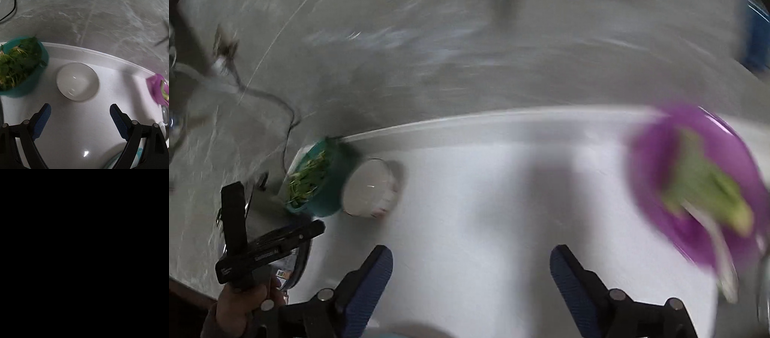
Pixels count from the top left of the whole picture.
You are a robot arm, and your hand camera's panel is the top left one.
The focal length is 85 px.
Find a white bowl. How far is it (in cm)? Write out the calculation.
Position in the image: (77, 82)
Opposite edges: (61, 68), (94, 95)
Size in the image = sqrt((94 - 61)^2 + (95 - 68)^2) = 43 px
Actual size: about 13.7 cm
Distance = focal length * actual size / size in the image = 85 * 13.7 / 43 = 27.1 cm
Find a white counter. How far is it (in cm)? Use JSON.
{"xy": [77, 131], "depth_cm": 19.9}
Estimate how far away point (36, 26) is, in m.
0.161
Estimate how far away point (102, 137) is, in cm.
20.4
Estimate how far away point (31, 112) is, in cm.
19.1
